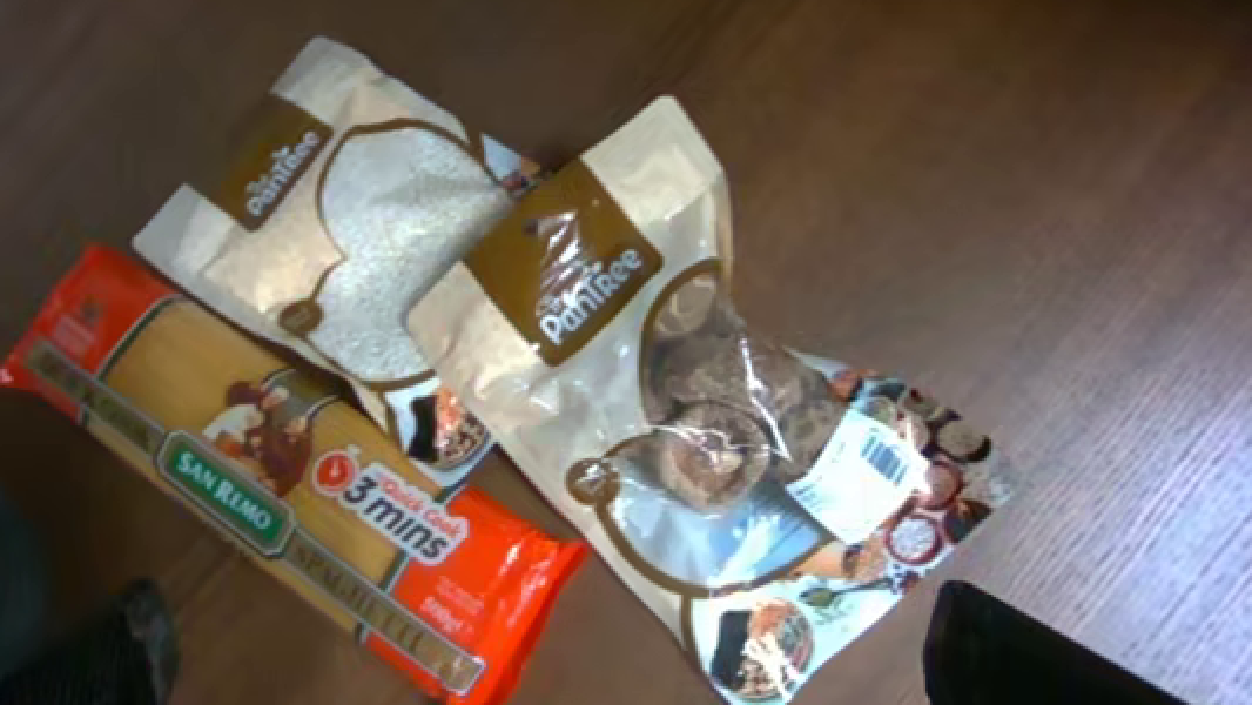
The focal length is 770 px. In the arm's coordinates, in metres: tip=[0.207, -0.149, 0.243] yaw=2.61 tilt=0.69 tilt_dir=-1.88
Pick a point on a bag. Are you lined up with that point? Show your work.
Bag: pixel (771, 482)
Spot straight below the gripper: (657, 557)
Gap right in the image ≈ 0.049 m
Gap up in the image ≈ 0.031 m
Image right, in the arm's axes = (cos(yaw), sin(yaw)) = (cos(2.61), sin(2.61)) = (-0.862, 0.507)
Image up, in the arm's axes = (-sin(yaw), cos(yaw)) = (-0.507, -0.862)
Move = gap right × image right + gap up × image up = 0.049 × (-0.862, 0.507) + 0.031 × (-0.507, -0.862) = (-0.058, -0.002) m
New position = tip + move = (0.207, -0.149) + (-0.058, -0.002) = (0.149, -0.151) m
Length of the move = √((-0.058)² + (-0.002)²) = 0.058 m
Lined up (within 0.02 m)? 0.058 ≥ 0.02, so no
